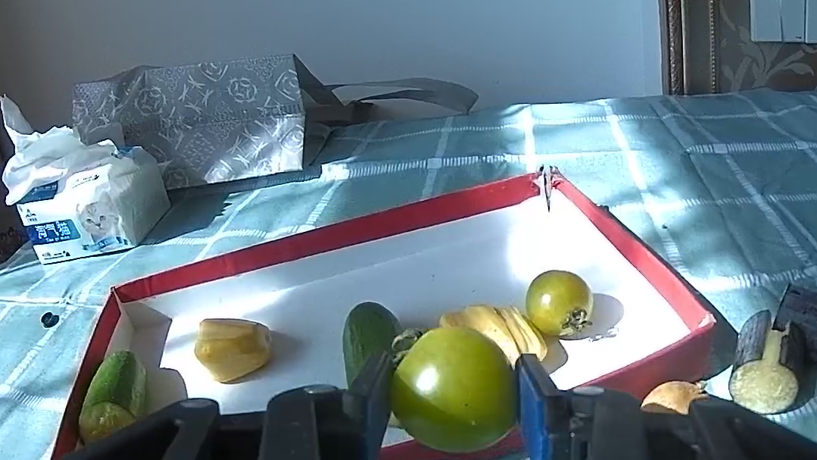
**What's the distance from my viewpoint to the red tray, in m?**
roughly 0.301 m

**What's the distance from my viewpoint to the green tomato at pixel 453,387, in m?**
roughly 0.134 m

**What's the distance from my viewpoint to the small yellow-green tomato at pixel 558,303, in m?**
roughly 0.275 m

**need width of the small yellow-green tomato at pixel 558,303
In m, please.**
roughly 0.035 m

